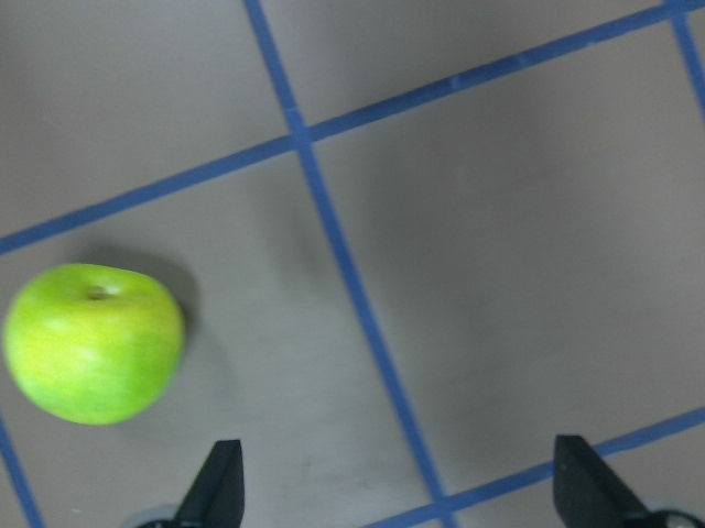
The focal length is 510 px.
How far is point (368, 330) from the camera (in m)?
0.299
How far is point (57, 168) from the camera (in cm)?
30.1
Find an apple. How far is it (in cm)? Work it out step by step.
Position in the image: (94, 332)
Endpoints: (77, 421), (106, 266)
Size in pixels = sqrt((106 - 77)**2 + (421 - 266)**2) = 158 px
Real size ~ 8.2 cm
Distance from the camera = focal length * real size / size in pixels = 510 * 8.2 / 158 = 26.5 cm
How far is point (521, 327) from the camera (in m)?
0.297
